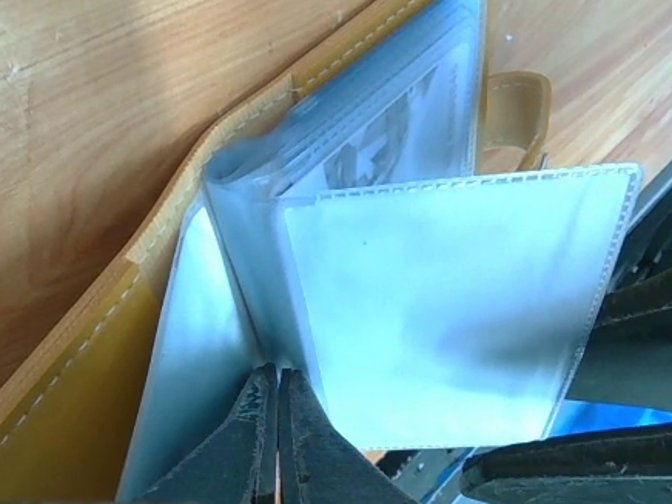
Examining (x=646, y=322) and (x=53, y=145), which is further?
(x=646, y=322)

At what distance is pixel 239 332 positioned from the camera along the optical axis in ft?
0.390

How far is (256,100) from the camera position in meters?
0.109

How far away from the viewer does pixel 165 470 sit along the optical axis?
0.108m

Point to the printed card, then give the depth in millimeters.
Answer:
[398, 119], 122 millimeters

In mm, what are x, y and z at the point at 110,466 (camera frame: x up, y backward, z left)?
(-34, -101, 36)

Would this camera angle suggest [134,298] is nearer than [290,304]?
Yes

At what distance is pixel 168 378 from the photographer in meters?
0.103

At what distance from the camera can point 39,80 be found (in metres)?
0.080

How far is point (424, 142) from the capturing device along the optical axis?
13.4 cm

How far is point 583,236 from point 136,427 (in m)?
0.075

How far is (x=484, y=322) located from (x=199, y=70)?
2.51 inches

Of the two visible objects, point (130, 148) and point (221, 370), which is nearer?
point (130, 148)

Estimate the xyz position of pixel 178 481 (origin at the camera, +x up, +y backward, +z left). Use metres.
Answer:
(-0.029, -0.081, 0.020)

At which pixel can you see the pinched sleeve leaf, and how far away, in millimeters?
(452, 312), 117 millimeters

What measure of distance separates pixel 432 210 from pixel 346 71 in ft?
0.105

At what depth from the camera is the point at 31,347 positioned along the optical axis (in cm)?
9.8

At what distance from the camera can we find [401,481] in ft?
1.009

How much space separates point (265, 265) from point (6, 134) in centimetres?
4.5
